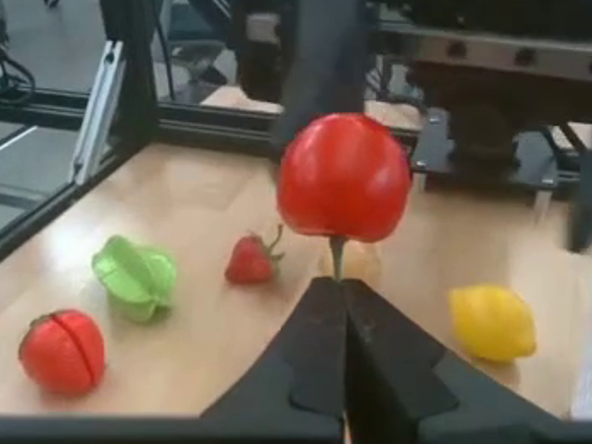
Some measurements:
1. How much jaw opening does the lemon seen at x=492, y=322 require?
4.7 centimeters
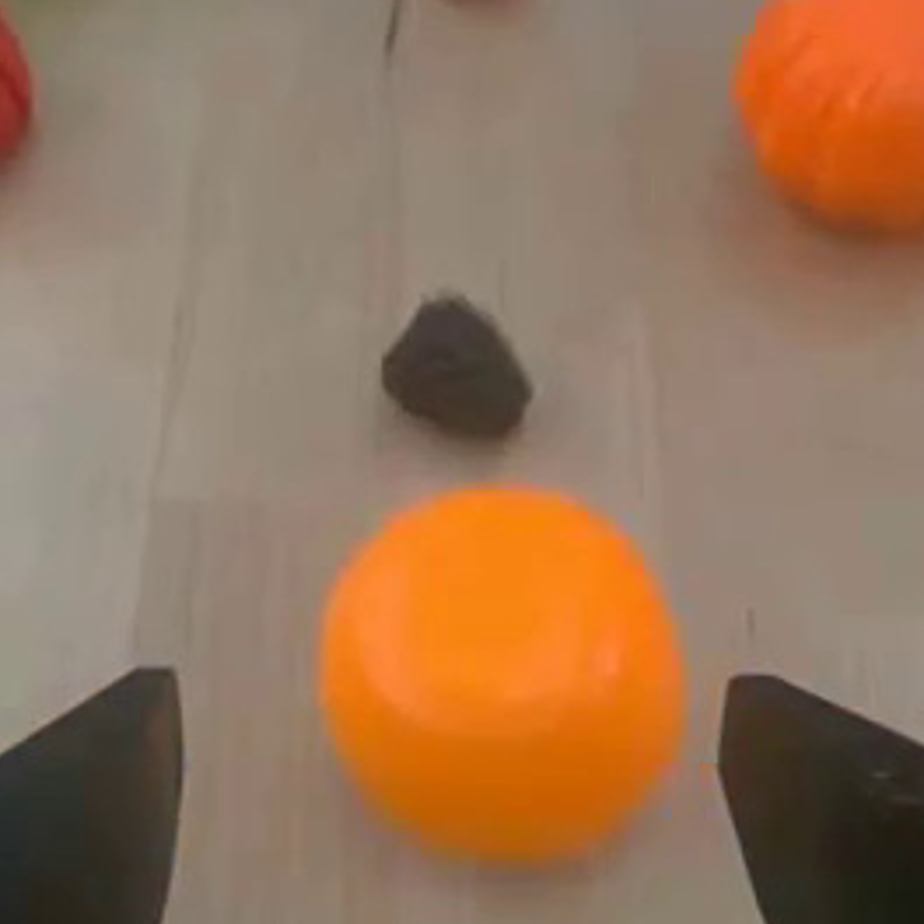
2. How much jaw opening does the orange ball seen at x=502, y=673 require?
5.0 centimeters
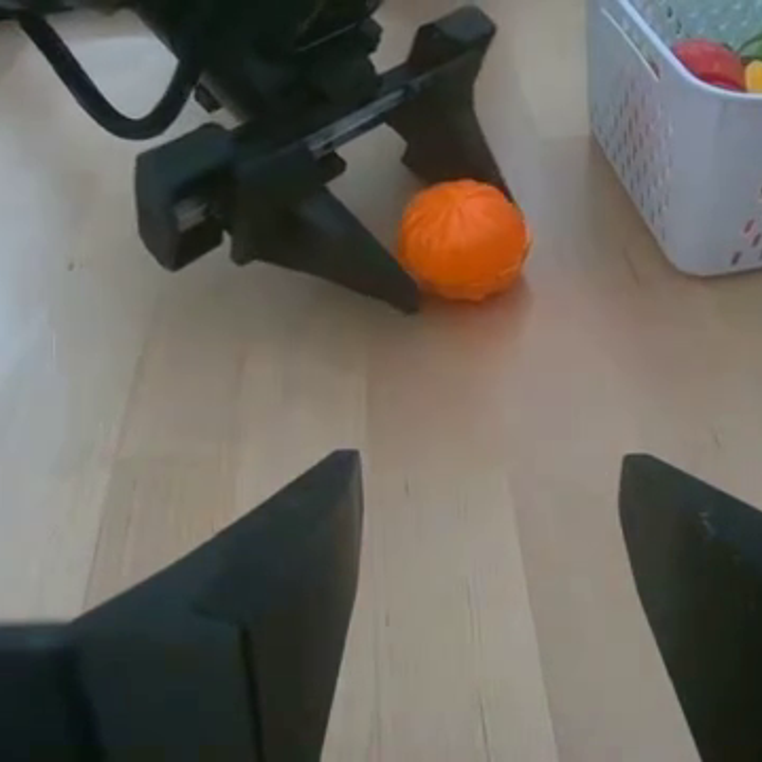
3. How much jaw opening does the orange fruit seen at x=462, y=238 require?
5.1 centimeters
